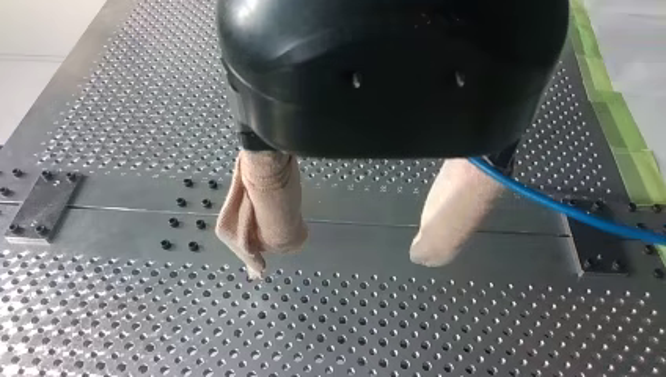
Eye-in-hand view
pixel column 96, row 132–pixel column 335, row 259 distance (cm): 37.3
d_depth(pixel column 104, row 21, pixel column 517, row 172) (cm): 20.6
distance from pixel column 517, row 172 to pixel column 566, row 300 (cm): 17.6
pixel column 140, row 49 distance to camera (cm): 75.4
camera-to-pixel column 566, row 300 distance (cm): 48.7
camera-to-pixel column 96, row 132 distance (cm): 63.5
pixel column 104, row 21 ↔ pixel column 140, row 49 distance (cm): 11.3
